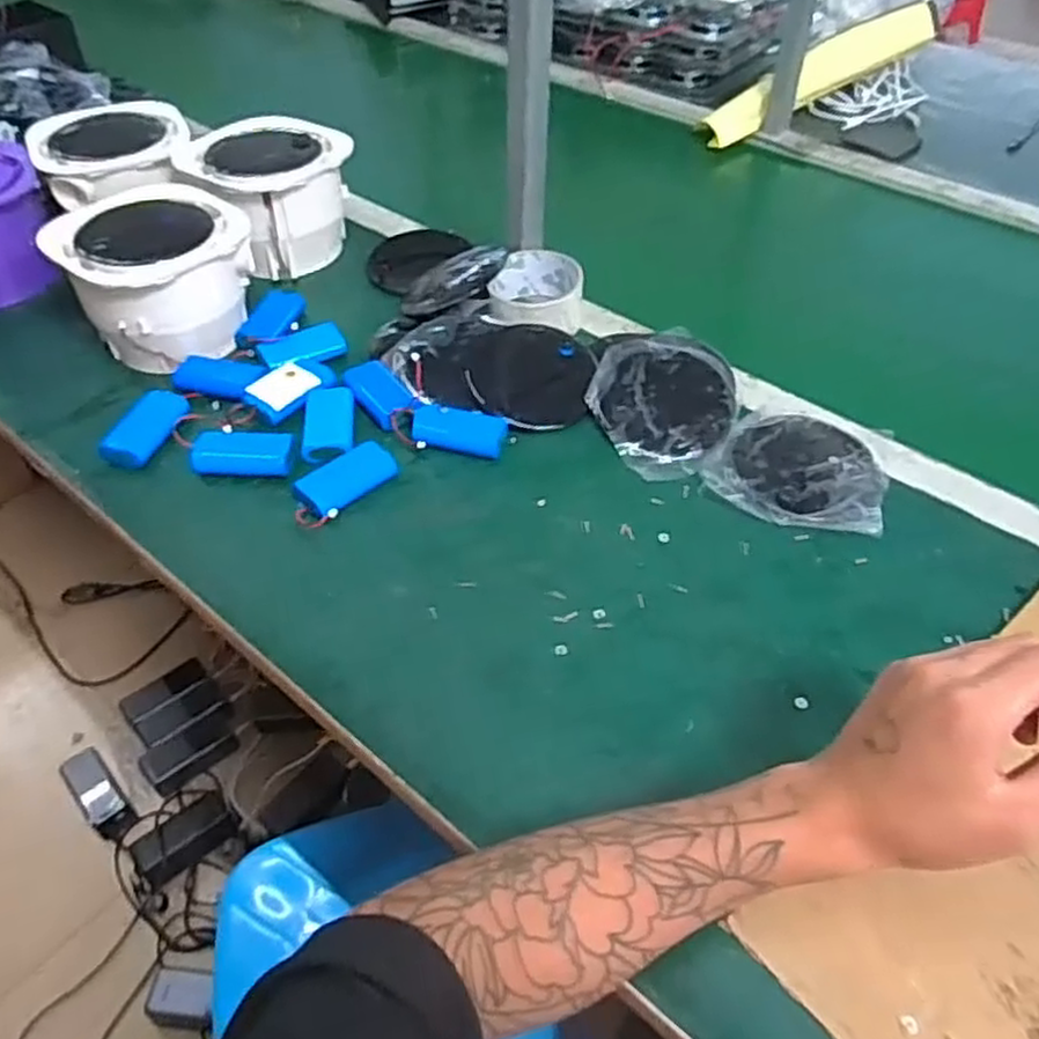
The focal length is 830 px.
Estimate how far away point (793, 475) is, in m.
0.585
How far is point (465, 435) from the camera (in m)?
0.606
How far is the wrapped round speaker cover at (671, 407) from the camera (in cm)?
62.6
